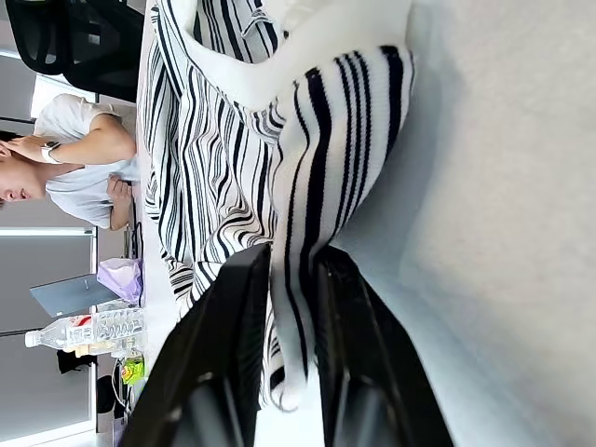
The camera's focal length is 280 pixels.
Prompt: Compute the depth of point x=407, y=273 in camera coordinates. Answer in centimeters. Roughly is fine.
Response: 8

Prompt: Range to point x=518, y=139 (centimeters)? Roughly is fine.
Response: 6

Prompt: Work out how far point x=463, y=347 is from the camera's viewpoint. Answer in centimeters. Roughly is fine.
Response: 7

